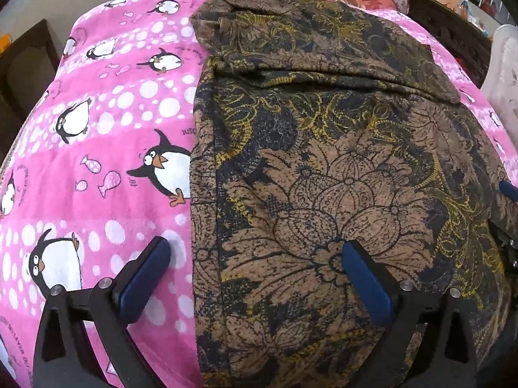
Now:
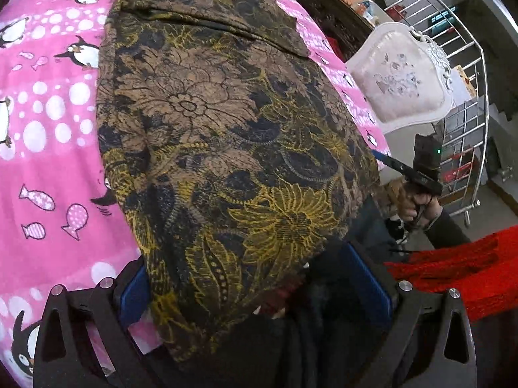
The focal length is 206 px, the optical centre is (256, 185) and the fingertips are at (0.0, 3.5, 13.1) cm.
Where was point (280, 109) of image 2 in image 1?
[458, 226]
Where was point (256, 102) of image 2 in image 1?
[434, 231]
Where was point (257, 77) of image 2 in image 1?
[432, 174]
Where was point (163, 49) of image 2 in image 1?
[298, 146]
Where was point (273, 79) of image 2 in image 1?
[448, 169]
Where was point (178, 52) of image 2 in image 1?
[322, 148]
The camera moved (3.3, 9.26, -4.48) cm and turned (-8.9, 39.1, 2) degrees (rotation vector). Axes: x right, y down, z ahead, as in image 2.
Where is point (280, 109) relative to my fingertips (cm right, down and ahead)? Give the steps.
Match in image 1: (458, 226)
Lens distortion: too large to triangulate
Depth ≈ 23.0 cm
Right of the camera ≈ 2.9 cm
Down from the camera ≈ -8.9 cm
From the fingertips = (right, down, depth) - fingertips = (2.9, -8.9, 23.0) - (0.0, 3.5, 13.1) = (2.9, -12.4, 9.9) cm
Would the fingertips close on that exact spot? no
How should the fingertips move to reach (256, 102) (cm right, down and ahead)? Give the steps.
Match in image 1: (434, 231)
Lens distortion: too large to triangulate
Depth ≈ 21.2 cm
Right of the camera ≈ 0.1 cm
Down from the camera ≈ -9.0 cm
From the fingertips = (right, down, depth) - fingertips = (0.1, -9.0, 21.2) - (0.0, 3.5, 13.1) = (0.1, -12.5, 8.1) cm
Would the fingertips close on that exact spot? no
